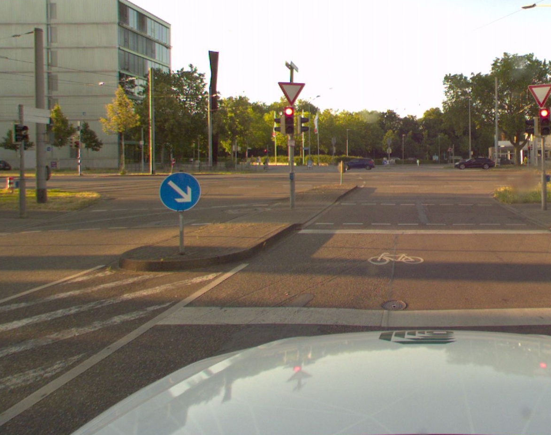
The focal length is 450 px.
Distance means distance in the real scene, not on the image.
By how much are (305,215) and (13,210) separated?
1133cm

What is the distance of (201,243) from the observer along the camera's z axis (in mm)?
8588

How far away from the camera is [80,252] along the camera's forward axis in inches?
387

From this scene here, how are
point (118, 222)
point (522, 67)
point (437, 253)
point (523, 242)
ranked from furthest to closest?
point (522, 67), point (118, 222), point (523, 242), point (437, 253)

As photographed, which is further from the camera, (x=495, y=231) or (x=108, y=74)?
(x=108, y=74)

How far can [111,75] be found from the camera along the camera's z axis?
7684 centimetres

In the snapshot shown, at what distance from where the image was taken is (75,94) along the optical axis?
7880 cm

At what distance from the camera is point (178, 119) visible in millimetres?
67245

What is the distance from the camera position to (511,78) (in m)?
58.1

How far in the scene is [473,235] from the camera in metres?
8.82

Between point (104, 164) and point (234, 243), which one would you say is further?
point (104, 164)

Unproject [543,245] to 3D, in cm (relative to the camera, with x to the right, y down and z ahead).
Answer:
(478, 59, 735)

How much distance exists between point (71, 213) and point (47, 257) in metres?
8.91

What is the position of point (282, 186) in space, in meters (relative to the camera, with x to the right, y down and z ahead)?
(0.57, -1.70, 26.34)

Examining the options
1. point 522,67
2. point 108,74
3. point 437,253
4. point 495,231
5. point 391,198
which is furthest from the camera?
point 108,74

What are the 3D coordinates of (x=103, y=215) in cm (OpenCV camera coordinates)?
(-503, -17, 1663)

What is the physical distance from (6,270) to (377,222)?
7000 millimetres

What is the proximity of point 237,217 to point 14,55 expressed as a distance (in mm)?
80338

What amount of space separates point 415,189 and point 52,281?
701 inches

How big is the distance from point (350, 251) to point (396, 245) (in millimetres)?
953

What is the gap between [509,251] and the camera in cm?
704

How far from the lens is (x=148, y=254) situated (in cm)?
806

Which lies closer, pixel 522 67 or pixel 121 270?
pixel 121 270
